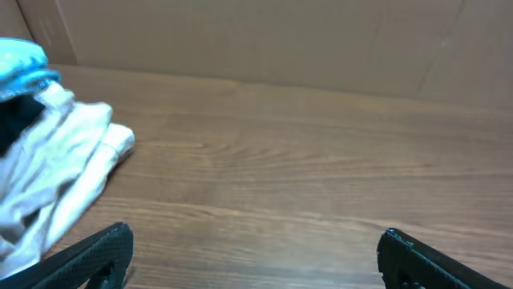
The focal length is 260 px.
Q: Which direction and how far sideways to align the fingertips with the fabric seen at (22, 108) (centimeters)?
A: Around 24.8 centimeters left.
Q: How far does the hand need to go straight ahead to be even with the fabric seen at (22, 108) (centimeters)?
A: 18.9 centimeters ahead.
